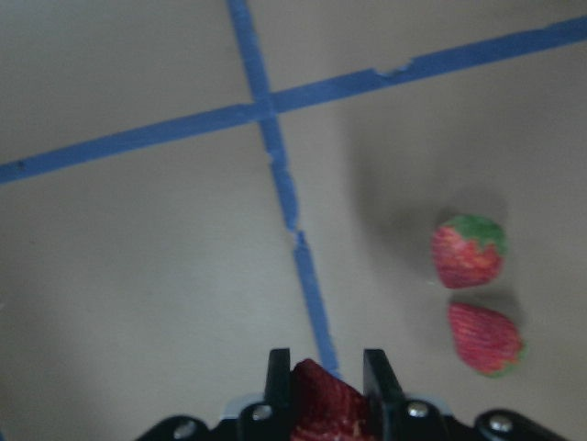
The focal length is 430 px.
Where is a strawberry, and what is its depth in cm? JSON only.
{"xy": [468, 243], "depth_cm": 18.7}
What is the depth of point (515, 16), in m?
0.180
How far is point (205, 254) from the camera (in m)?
0.227
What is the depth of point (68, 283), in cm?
24.2
